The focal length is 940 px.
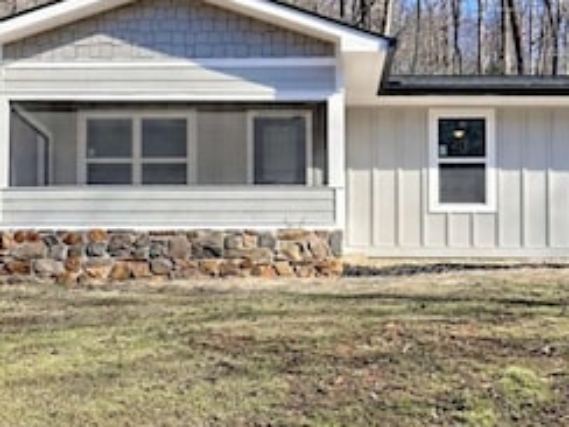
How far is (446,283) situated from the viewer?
994 cm

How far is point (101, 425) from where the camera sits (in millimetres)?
5002

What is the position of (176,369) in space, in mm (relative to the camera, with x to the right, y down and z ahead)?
(-702, 1006, 6202)

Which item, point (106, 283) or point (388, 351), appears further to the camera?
point (106, 283)

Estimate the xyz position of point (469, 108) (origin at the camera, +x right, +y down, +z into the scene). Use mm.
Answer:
(2615, -1484, 13122)

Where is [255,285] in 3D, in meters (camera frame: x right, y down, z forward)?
(-0.31, 0.77, 10.26)

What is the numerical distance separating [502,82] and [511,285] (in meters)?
4.09

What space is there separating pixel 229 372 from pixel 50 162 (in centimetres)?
992

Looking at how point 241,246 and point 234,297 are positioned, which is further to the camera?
point 241,246

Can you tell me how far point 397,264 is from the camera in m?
12.2

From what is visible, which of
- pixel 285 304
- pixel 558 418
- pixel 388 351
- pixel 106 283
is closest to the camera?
pixel 558 418

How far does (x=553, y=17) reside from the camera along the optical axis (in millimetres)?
29548

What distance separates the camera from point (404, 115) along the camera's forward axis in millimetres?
13252

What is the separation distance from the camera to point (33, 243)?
11189mm

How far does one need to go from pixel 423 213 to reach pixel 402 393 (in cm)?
794

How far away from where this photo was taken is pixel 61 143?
15.1 metres

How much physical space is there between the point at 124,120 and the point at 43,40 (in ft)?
10.2

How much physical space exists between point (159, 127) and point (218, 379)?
8.85 meters

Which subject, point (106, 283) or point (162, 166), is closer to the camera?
point (106, 283)

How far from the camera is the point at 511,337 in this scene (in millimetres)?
6804

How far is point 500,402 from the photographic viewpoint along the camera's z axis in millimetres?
5219

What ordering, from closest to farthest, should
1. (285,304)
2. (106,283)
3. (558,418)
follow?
(558,418), (285,304), (106,283)

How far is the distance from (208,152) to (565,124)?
5.32 metres
